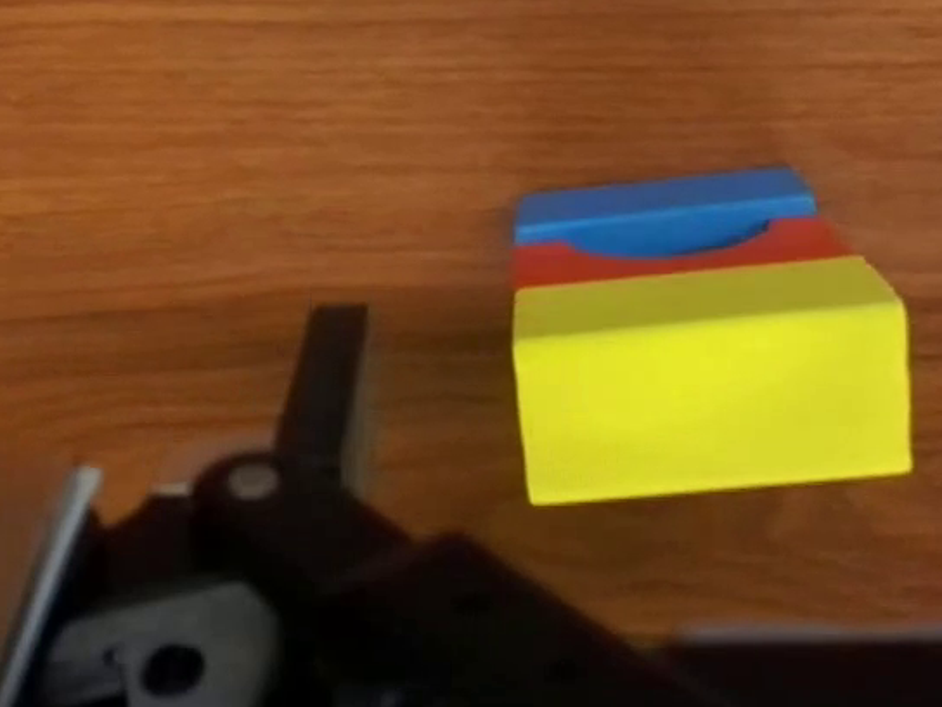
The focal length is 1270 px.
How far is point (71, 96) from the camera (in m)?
0.282
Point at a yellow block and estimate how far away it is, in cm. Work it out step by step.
Pixel: (714, 402)
Edges: (517, 398), (905, 362)
Apparent size = √((905 − 517)² + (398 − 362)²) = 390 px
Actual size ≈ 5.8 cm
Depth = focal length × actual size ÷ apparent size = 1270 × 5.8 ÷ 390 = 18.9 cm
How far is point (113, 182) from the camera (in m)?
0.286
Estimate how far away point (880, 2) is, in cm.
26.7
